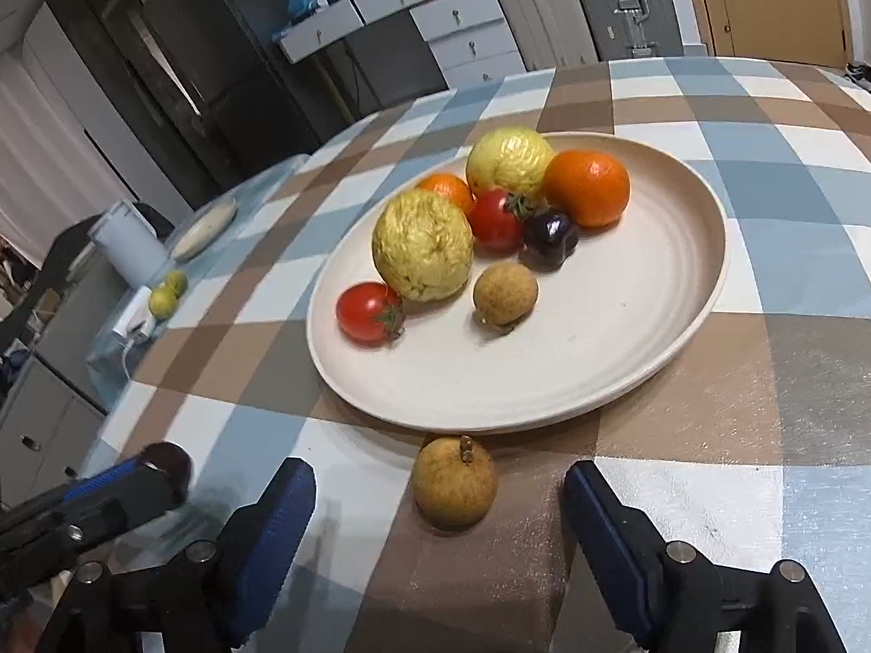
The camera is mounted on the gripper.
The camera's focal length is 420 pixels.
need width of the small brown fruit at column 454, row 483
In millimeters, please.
I'd estimate 27mm.
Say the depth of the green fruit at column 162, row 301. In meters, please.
It's roughly 0.63m from the lens.
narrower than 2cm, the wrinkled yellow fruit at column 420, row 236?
nope
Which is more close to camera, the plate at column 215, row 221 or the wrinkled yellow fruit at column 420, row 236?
The wrinkled yellow fruit is nearer the lens.
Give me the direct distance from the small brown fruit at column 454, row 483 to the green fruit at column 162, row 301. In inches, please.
Estimated: 29in.
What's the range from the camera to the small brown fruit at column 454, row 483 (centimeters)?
It's roughly 12cm from the lens.
